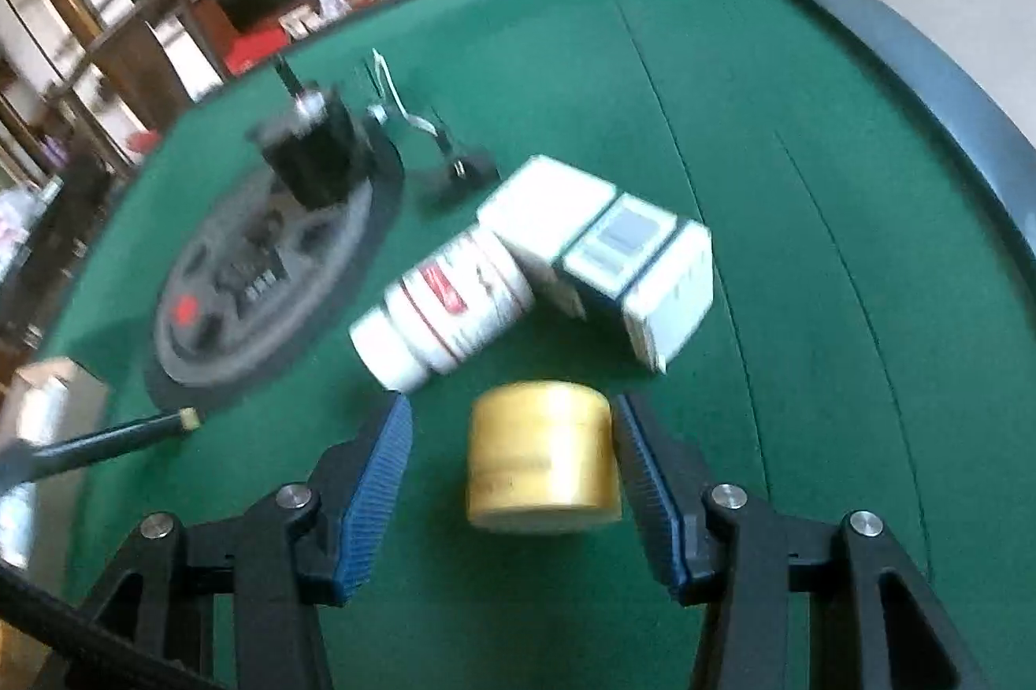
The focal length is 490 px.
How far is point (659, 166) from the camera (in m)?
0.202
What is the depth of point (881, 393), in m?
0.115
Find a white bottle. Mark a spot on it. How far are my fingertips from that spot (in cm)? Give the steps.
Where the fingertips would meet: pixel (512, 417), depth ≈ 12.9 cm
White bottle: pixel (447, 306), depth ≈ 15.5 cm
Ahead = object depth - fingertip depth = 15.5 - 12.9 = 2.6 cm
Right of the fingertips ≈ -2.0 cm
Down from the fingertips ≈ -2.9 cm
Total distance = √(ahead² + right² + down²) = √(2.6² + (-2.0)² + (-2.9)²) = 4.4 cm
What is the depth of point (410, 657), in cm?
11.7
